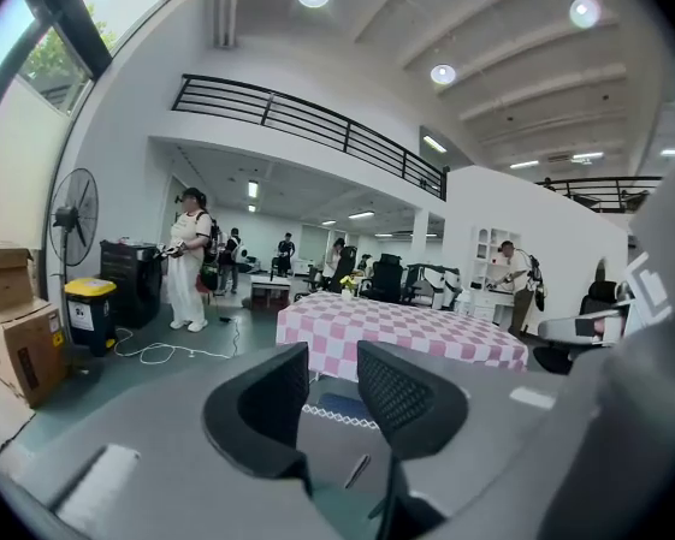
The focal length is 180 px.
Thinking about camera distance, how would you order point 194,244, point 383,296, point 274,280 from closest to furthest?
point 194,244
point 383,296
point 274,280

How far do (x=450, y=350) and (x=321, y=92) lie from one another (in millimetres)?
4245

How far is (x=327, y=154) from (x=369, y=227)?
3.498 m

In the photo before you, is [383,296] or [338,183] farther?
[338,183]

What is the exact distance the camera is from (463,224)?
3.493 meters

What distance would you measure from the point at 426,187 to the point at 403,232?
197.2 centimetres

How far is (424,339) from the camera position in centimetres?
68.5

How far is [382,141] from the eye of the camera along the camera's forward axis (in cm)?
326.4

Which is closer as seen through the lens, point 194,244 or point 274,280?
point 194,244

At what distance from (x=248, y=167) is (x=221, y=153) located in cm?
62.0

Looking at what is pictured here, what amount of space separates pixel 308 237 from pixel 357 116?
13.021ft

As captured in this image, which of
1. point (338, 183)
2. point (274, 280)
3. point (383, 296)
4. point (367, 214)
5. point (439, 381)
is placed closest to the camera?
point (439, 381)

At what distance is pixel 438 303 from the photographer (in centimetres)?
317.4

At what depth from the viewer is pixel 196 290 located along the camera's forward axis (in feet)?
5.255

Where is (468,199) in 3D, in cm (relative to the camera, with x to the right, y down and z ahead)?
(297.0, -155.5, 338.6)

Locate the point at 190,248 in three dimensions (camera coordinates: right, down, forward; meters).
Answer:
(-1.353, -0.181, 1.384)

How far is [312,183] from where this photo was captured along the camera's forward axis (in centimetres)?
364.9

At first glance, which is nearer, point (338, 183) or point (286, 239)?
point (338, 183)

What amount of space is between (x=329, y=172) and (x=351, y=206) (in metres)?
2.084

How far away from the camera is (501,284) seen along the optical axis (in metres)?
2.573

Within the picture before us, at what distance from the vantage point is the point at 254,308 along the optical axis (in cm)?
280.8

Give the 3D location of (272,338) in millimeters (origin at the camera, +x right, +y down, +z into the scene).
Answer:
(-732, 788, 1938)

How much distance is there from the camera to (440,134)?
3.801 metres
